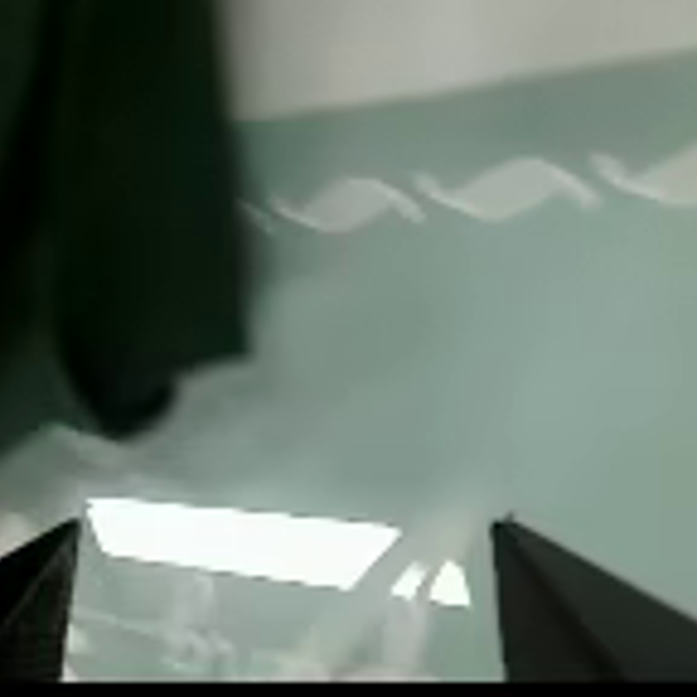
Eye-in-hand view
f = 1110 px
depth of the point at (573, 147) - 19.6 centimetres
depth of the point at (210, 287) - 24.8 centimetres
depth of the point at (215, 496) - 28.1 centimetres
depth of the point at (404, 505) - 25.0 centimetres
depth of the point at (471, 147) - 20.6 centimetres
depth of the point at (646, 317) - 20.2 centimetres
